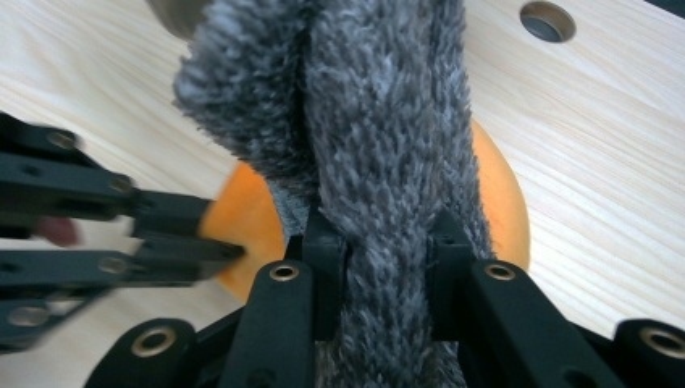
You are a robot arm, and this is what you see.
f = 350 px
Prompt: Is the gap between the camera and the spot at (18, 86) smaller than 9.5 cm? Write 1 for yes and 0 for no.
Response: 0

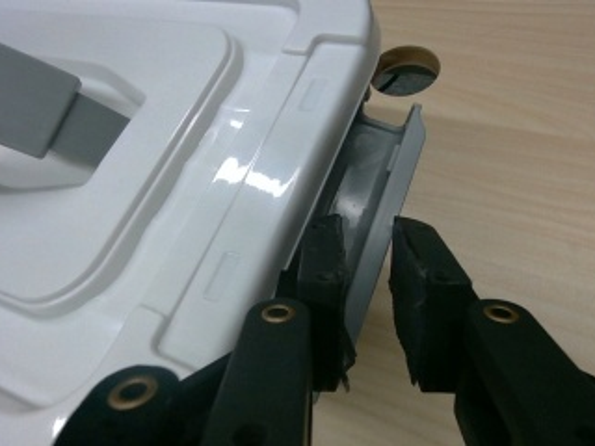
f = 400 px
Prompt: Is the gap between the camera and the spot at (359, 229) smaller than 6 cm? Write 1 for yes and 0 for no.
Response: 0

